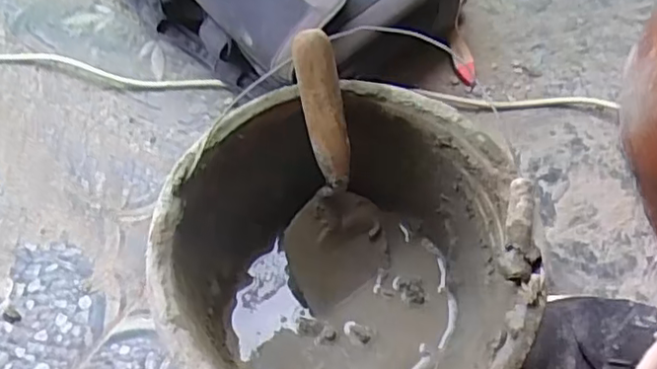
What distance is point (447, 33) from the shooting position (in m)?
0.771

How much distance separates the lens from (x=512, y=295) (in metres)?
0.448

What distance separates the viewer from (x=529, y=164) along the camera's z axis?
725 mm

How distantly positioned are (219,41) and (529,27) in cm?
40.5

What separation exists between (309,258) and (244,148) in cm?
12.1

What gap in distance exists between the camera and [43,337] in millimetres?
613

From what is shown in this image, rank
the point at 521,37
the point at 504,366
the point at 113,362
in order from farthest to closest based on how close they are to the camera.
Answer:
the point at 521,37
the point at 113,362
the point at 504,366

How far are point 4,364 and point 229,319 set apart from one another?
8.62 inches

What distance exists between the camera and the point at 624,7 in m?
0.848

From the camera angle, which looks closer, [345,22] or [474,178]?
[474,178]

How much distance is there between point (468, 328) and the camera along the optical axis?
1.723 feet

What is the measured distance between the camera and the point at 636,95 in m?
0.271

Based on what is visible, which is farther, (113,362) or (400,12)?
(400,12)

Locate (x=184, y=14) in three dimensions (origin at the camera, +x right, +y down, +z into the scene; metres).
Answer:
(-0.164, -0.195, 0.742)

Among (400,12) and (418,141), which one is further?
(400,12)

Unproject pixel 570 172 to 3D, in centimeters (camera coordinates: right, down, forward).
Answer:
(26.9, -1.4, 72.0)

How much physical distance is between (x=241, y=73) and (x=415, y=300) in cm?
31.6

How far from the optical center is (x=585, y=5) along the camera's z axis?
851 mm

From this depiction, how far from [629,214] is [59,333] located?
1.937 feet

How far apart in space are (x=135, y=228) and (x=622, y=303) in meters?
0.483

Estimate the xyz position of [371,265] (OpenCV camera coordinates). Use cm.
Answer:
(3.9, 7.5, 59.3)

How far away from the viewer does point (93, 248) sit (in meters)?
0.659

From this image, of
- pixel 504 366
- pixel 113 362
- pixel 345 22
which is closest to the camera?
pixel 504 366
